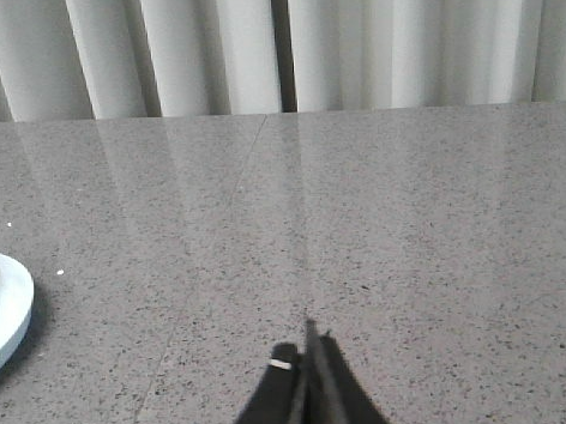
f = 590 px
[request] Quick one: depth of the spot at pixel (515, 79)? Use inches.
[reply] 26.7
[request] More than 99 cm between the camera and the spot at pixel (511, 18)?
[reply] No
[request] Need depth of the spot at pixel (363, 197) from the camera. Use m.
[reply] 0.515
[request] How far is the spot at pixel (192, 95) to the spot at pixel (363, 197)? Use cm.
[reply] 32.3
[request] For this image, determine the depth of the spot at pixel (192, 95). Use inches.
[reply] 29.4
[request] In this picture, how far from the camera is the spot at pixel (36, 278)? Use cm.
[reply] 44.8
